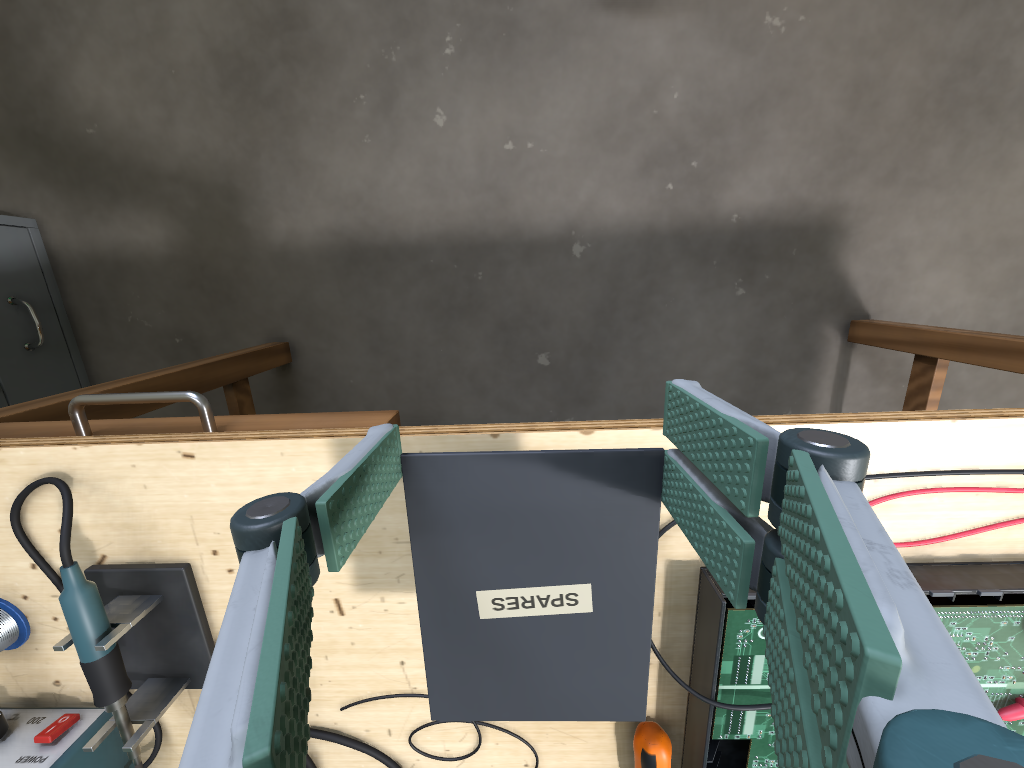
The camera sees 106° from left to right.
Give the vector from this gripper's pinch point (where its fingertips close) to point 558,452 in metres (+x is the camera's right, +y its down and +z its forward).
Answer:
(0.013, -0.001, 0.009)

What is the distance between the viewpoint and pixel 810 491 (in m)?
0.084

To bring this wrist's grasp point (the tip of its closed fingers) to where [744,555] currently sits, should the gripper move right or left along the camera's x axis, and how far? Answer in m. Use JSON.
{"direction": "right", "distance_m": 0.064}

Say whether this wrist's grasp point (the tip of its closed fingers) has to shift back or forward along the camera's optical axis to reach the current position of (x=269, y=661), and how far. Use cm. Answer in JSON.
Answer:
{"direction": "back", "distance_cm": 10.4}

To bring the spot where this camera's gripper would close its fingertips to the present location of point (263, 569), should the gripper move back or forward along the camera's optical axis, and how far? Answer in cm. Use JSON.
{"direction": "back", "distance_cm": 7.3}

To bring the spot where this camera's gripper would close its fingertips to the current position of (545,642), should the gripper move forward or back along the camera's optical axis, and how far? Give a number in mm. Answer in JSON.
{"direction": "forward", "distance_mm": 38}

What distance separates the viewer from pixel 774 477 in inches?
4.45

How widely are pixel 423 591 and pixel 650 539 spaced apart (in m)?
0.120

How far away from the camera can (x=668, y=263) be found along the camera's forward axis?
0.956 meters

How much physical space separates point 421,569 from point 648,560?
0.116 m

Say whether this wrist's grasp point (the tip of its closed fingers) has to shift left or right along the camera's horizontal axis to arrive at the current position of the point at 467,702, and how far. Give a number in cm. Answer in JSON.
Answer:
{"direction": "left", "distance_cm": 3.4}

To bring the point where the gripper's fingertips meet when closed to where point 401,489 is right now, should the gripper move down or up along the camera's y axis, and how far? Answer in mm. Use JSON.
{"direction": "down", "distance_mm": 43}

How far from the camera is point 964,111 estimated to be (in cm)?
85.8

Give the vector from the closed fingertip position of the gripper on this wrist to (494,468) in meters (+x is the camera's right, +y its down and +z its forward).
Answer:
(-0.017, 0.007, 0.012)

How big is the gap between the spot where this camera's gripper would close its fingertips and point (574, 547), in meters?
0.058

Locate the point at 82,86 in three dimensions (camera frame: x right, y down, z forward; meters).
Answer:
(-0.985, -0.682, 0.889)

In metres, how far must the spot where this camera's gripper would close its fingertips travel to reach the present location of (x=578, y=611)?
0.096

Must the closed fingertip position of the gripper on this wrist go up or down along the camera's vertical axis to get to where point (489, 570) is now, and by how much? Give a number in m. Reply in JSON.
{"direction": "down", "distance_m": 0.063}

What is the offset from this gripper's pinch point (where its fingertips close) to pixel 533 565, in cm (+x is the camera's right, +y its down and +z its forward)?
(0.2, 6.0, 2.5)

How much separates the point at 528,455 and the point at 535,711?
0.160m
